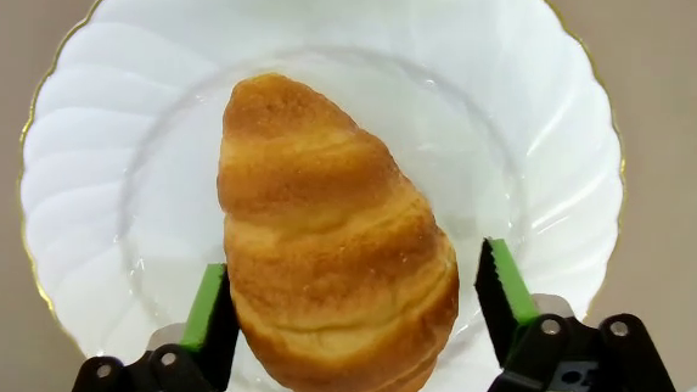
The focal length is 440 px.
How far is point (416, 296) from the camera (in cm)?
11.4
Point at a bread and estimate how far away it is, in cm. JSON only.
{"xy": [332, 257], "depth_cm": 10.9}
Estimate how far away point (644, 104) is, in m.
0.141
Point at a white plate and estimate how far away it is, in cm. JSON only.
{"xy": [515, 87], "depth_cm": 12.8}
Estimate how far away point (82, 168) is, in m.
0.134
